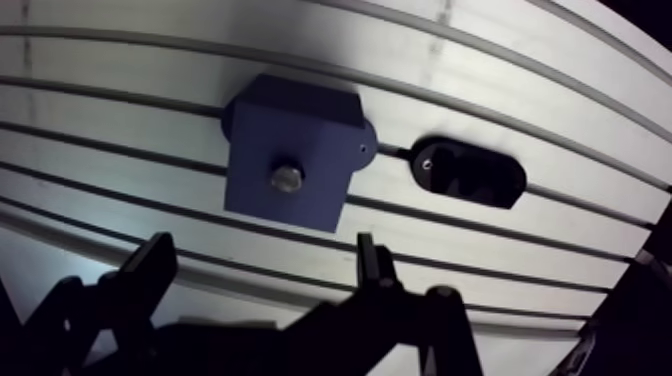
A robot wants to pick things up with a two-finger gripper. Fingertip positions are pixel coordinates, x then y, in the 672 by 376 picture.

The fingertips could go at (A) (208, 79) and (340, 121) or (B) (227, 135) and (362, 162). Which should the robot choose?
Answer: B

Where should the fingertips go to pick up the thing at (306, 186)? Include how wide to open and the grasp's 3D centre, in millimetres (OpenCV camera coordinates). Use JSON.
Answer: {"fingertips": [[225, 142], [360, 170]], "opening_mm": 90, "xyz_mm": [-25, -27, 245]}

